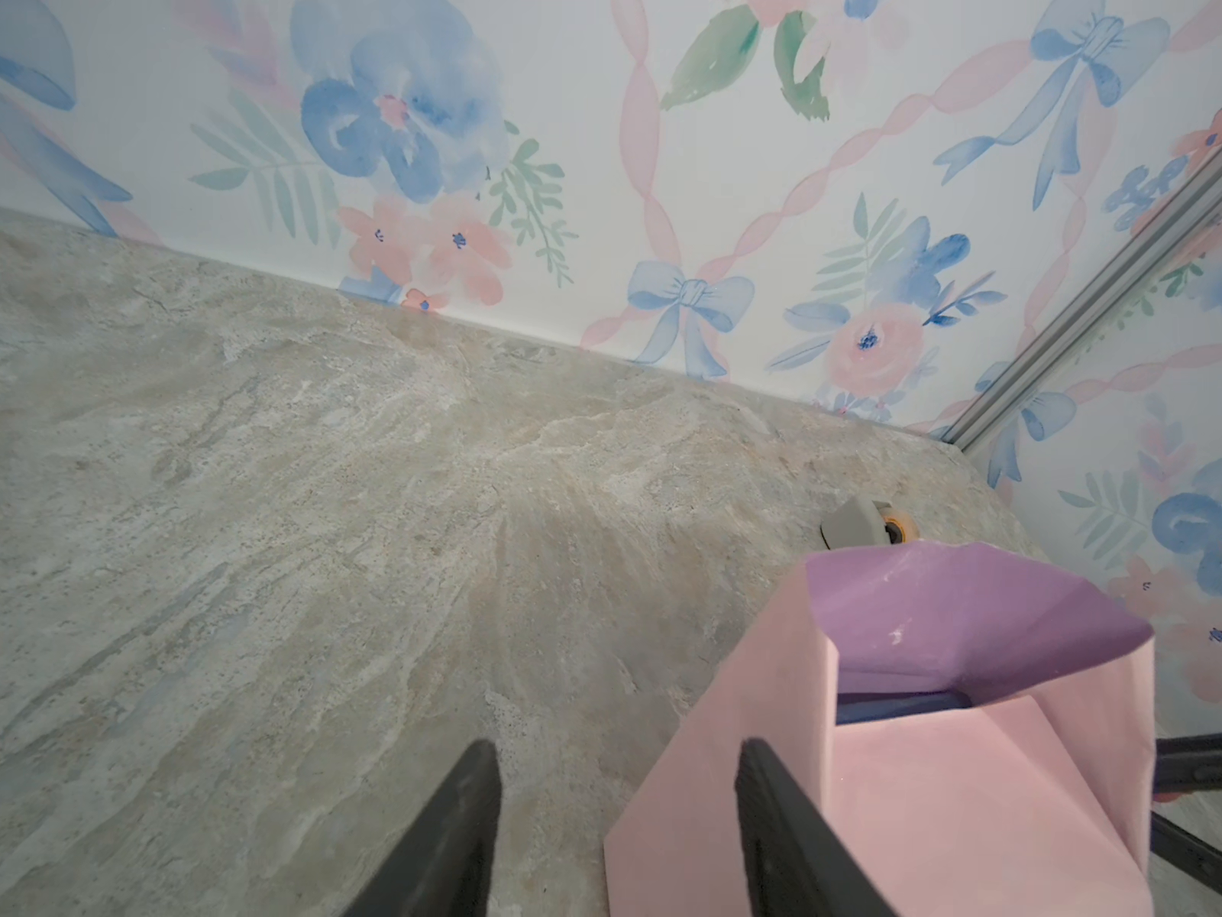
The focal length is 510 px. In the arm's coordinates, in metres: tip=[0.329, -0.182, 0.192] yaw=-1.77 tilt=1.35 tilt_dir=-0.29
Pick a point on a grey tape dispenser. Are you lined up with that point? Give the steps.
Grey tape dispenser: pixel (859, 524)
Where the gripper would land if lowered straight down: below the image
Error right in the image ≈ 0.271 m
Error up in the image ≈ 0.265 m
Image right, in the arm's axes = (cos(yaw), sin(yaw)) = (cos(-1.77), sin(-1.77)) = (-0.198, -0.980)
Image up, in the arm's axes = (-sin(yaw), cos(yaw)) = (0.980, -0.198)
Move = error right * image right + error up * image up = 0.271 * (-0.198, -0.980) + 0.265 * (0.980, -0.198) = (0.206, -0.318) m
Target = tip + move = (0.329, -0.182) + (0.206, -0.318) = (0.535, -0.500) m
Length of the move = sqrt(0.206^2 + (-0.318)^2) = 0.379 m
Lined up (within 0.02 m)? 0.379 >= 0.02, so no
